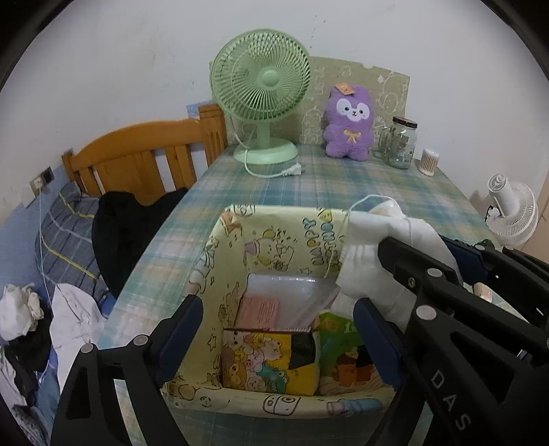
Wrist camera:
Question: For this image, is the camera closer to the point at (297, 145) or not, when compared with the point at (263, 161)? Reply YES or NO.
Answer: NO

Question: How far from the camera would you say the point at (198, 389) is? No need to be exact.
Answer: 0.08 m

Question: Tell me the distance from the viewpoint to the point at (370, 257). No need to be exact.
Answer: 0.12 m

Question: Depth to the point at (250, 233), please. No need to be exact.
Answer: 0.19 m

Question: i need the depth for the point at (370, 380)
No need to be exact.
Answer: 0.12 m

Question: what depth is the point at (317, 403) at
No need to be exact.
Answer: 0.07 m

